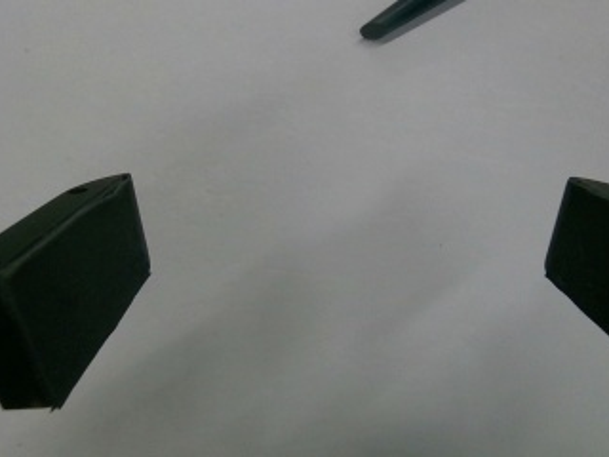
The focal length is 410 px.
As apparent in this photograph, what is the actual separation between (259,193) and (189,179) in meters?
0.028

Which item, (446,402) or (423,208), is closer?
(446,402)

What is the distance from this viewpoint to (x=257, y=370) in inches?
5.36

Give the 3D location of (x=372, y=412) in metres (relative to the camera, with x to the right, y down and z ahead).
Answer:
(0.022, 0.060, 0.133)

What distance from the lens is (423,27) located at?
197 mm

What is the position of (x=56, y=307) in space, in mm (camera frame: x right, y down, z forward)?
(-38, 12, 64)

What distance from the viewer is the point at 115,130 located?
0.167 m

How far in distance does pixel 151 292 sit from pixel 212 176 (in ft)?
0.160

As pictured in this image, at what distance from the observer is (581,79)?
192 millimetres

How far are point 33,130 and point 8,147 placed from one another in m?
0.011

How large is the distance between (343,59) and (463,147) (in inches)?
2.63

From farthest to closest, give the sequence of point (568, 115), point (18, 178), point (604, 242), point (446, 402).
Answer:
1. point (568, 115)
2. point (18, 178)
3. point (446, 402)
4. point (604, 242)

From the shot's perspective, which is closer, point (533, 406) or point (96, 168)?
point (533, 406)

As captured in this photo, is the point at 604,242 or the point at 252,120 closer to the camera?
the point at 604,242

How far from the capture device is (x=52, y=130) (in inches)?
6.54

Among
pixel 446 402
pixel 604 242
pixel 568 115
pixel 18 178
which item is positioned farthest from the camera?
pixel 568 115

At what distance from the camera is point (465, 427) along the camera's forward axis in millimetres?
132

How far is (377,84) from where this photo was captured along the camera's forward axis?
18.2 centimetres

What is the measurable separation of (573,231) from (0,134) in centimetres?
19.5

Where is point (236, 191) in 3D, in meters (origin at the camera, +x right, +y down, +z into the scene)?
(-0.026, -0.014, 0.160)

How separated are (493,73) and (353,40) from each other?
68 mm

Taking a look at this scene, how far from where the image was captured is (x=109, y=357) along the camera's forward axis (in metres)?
0.136

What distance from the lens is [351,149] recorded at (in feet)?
0.555
